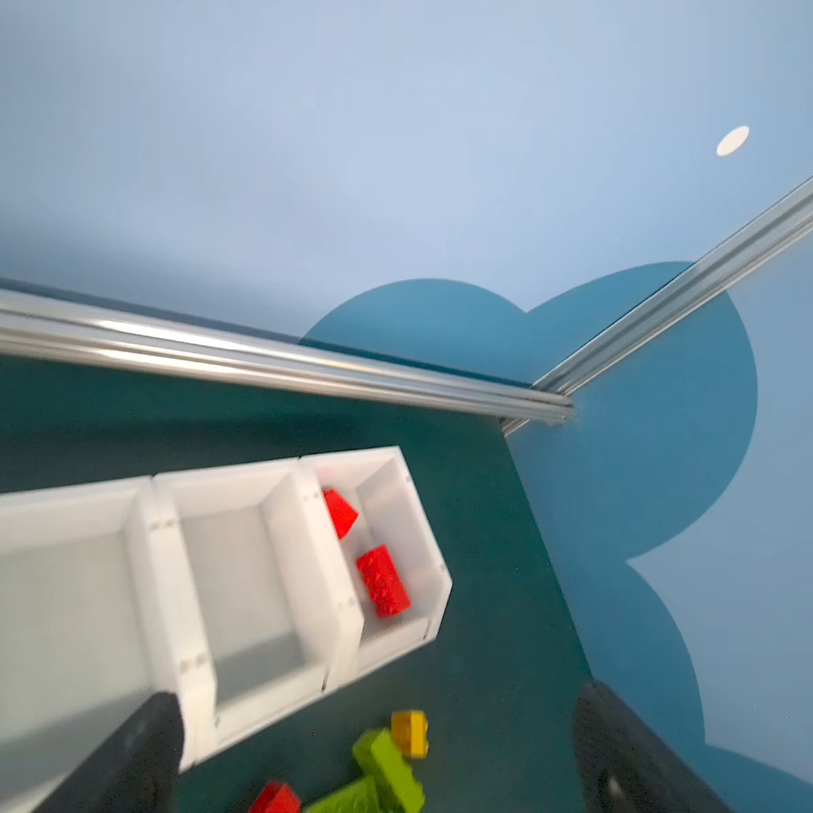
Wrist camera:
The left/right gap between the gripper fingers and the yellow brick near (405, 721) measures 3 cm to the right.
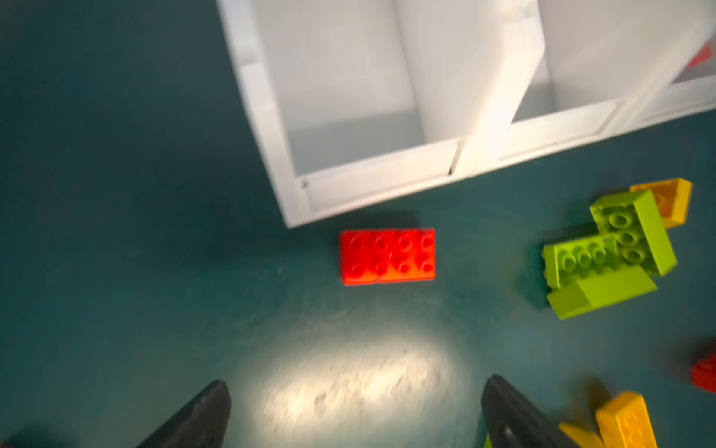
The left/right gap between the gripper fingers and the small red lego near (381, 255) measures 2 cm to the right.
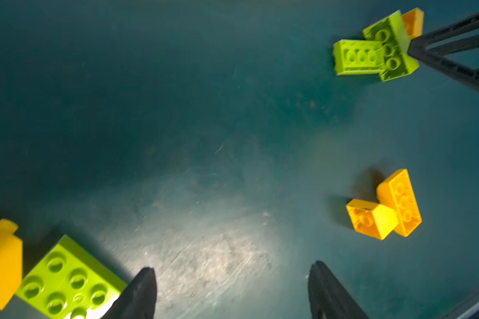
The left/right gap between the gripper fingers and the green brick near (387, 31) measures 17 cm to the right.
